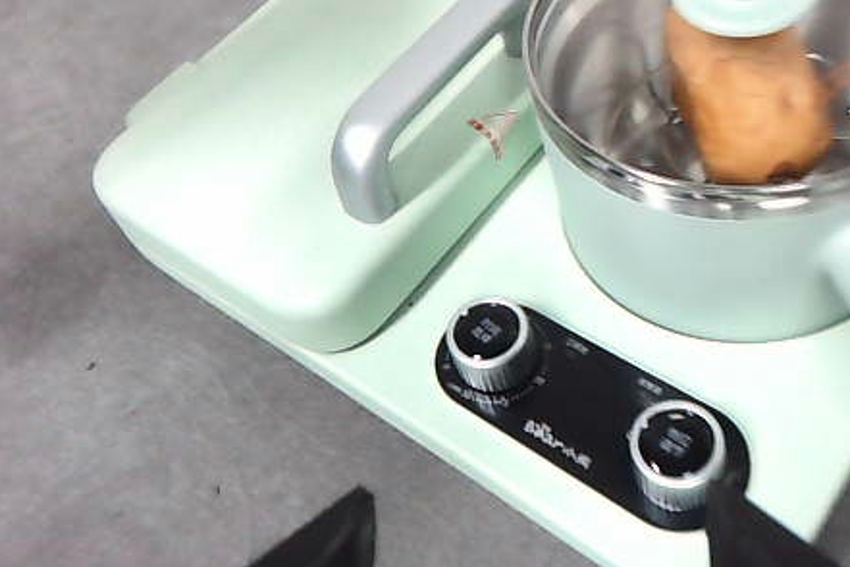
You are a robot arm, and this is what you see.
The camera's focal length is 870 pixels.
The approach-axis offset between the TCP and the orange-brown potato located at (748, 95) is 202 millimeters.
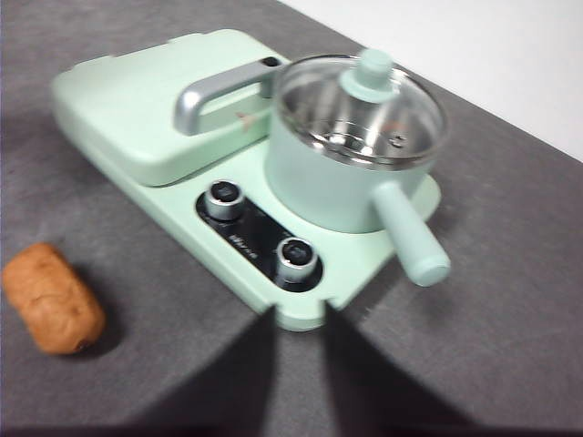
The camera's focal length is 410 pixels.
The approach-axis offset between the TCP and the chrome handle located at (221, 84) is 284 millimeters.
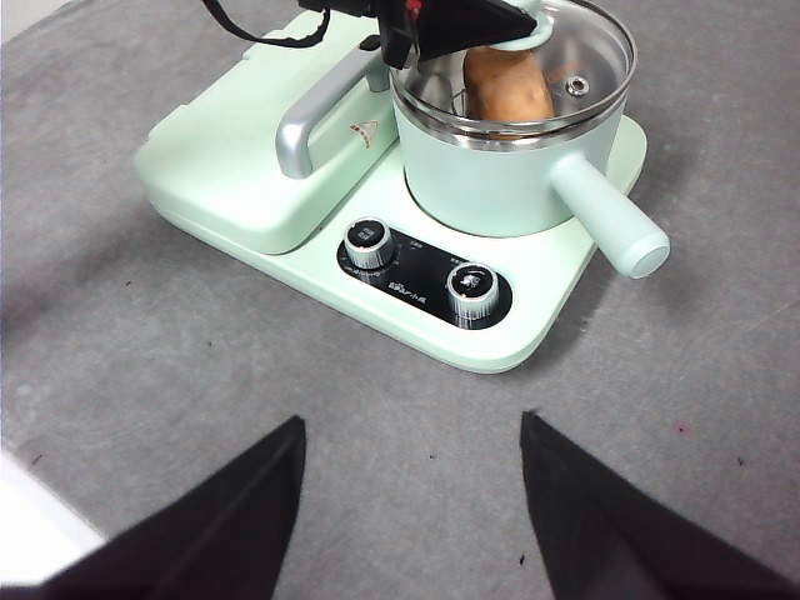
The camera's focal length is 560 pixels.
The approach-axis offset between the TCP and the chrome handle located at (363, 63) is 345 millimeters.
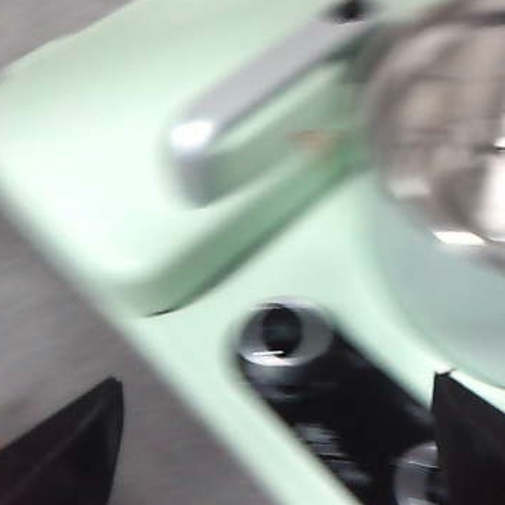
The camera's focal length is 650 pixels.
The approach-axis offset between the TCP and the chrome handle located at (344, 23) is 206 millimeters.
